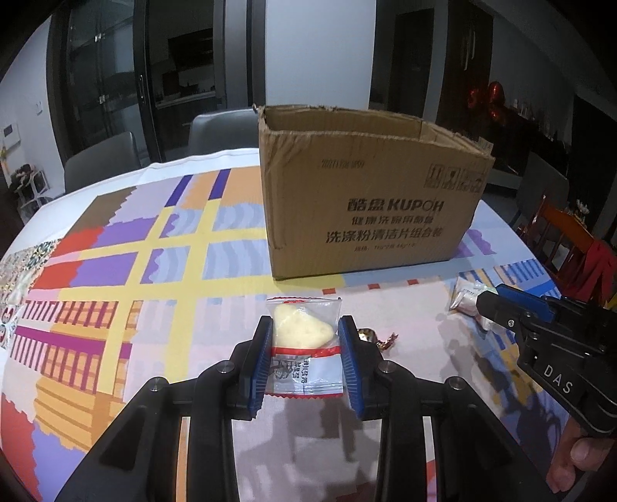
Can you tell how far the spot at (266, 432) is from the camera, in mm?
143
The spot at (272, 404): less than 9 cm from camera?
nope
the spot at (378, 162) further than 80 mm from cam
yep
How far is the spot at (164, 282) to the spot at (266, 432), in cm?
19.7
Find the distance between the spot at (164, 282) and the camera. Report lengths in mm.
242
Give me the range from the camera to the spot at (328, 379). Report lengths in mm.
98
